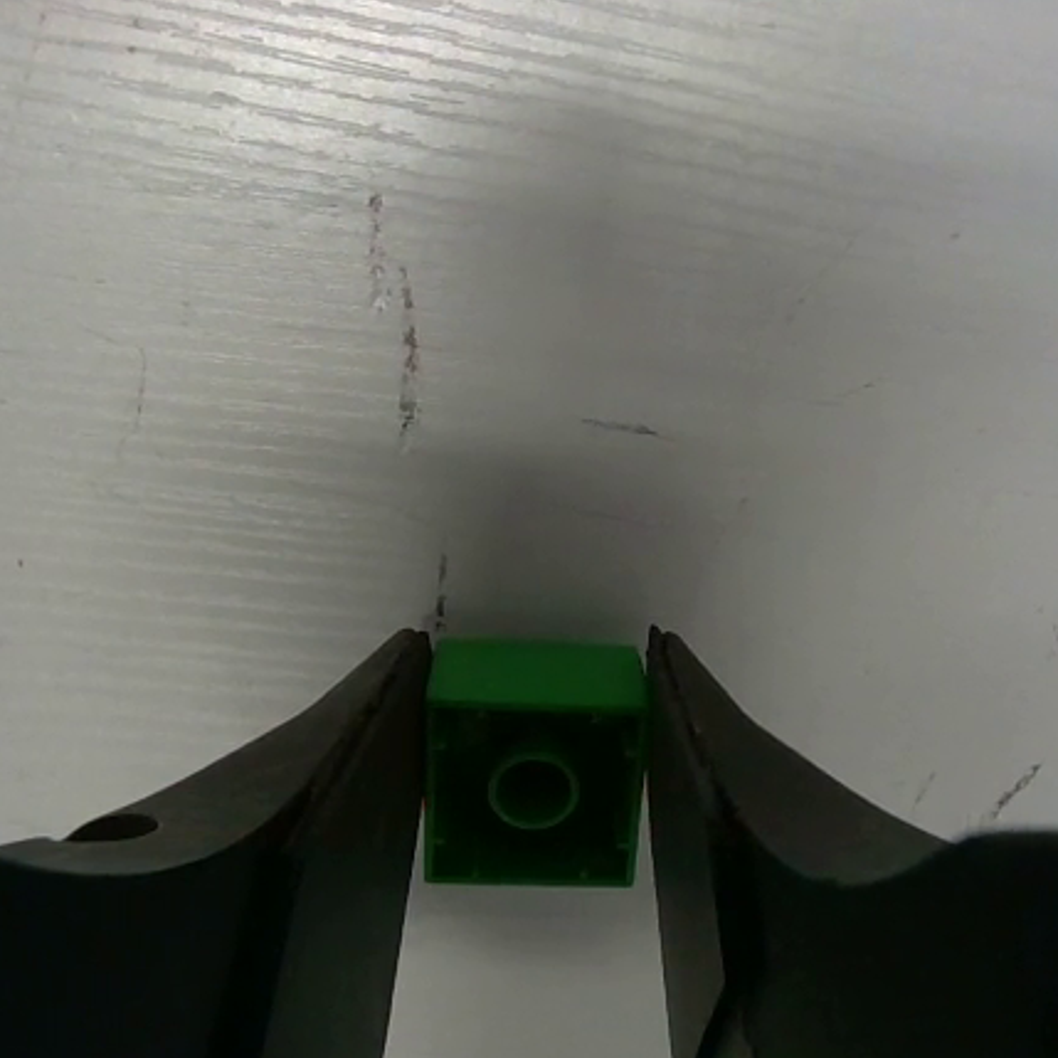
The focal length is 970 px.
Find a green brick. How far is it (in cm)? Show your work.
Position in the image: (533, 721)
Opposite edges: (532, 885), (537, 646)
Size in the image = √((537 - 532)² + (885 - 646)²) = 239 px
True size ≈ 3.5 cm
Distance = focal length × true size / size in the image = 970 × 3.5 / 239 = 14.2 cm
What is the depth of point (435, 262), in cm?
13.3
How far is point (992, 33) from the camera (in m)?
0.127
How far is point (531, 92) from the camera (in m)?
0.126
